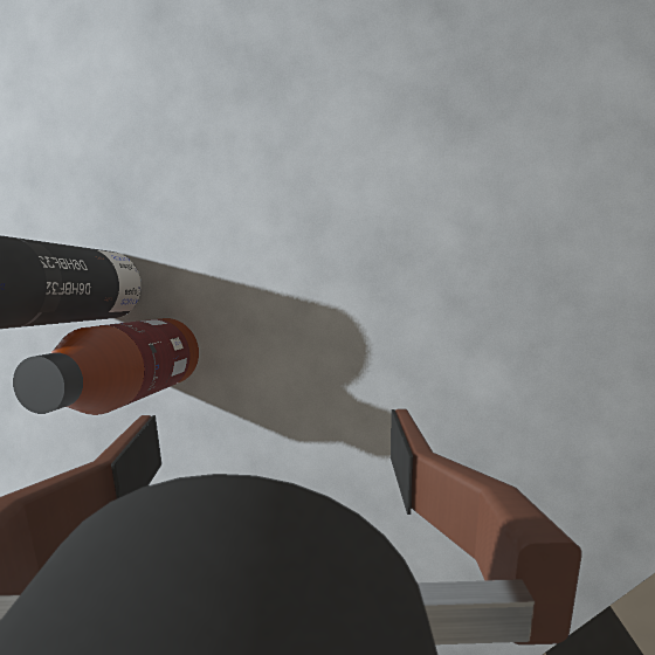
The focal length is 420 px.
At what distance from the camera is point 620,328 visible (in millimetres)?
283

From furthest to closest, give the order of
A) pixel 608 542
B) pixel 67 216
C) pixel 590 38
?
pixel 67 216
pixel 608 542
pixel 590 38

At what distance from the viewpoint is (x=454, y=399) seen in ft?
0.997

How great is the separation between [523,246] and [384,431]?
6.44 inches

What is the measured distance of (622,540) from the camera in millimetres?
294

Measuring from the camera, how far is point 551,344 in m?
0.290

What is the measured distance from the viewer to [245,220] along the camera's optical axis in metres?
0.317

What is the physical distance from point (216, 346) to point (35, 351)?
6.39 inches

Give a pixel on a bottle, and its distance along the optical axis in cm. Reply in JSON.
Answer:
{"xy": [107, 366], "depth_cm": 23.7}

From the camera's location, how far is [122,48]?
322mm

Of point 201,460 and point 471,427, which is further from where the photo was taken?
point 201,460

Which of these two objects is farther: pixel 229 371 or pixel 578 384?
pixel 229 371

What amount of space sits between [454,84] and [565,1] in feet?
0.270

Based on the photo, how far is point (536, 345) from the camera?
0.292 m

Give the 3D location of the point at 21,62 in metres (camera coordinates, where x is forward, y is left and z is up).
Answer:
(0.336, 0.244, 0.211)

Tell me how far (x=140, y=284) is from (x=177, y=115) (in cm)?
13.2

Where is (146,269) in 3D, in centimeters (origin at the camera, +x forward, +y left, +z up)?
(33.3, 14.3, 4.6)

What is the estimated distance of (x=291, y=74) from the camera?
0.303 meters

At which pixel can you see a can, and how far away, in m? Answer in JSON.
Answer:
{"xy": [63, 283], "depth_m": 0.253}
